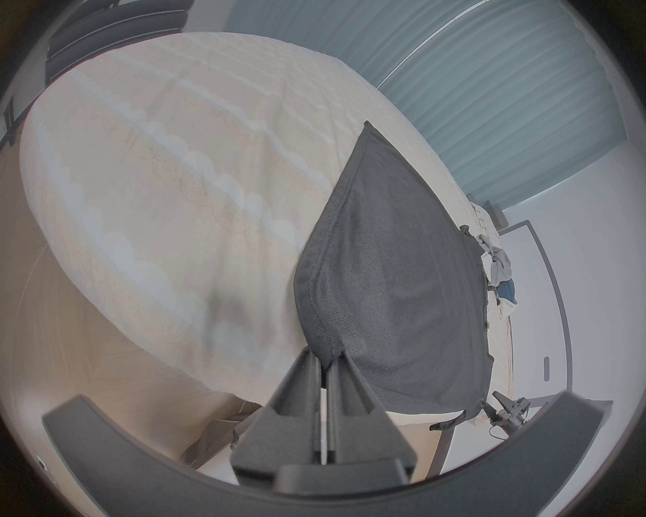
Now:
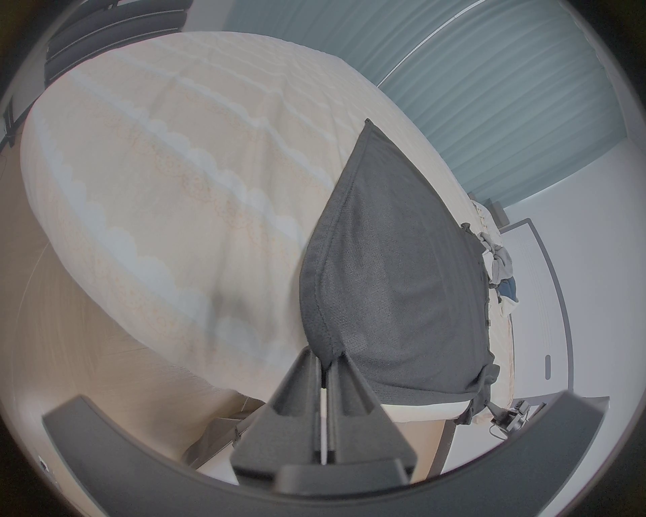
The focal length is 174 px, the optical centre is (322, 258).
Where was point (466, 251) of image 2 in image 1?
[464, 254]
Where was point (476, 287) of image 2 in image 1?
[475, 290]
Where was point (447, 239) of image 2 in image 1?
[446, 242]
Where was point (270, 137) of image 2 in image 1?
[268, 140]
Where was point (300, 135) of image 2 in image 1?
[298, 138]
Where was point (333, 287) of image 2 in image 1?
[330, 292]
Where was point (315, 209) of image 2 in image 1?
[312, 213]
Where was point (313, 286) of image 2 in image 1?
[310, 291]
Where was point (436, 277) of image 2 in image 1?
[434, 280]
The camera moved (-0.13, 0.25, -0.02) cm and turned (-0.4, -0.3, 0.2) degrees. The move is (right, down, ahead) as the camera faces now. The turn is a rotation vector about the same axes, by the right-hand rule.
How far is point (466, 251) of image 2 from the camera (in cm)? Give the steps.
In image 1: (464, 254)
Lens distortion: too large to triangulate
Estimated depth ≈ 38.7 cm
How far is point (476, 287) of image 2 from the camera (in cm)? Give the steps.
In image 1: (475, 290)
Lens distortion: too large to triangulate
Estimated depth ≈ 36.8 cm
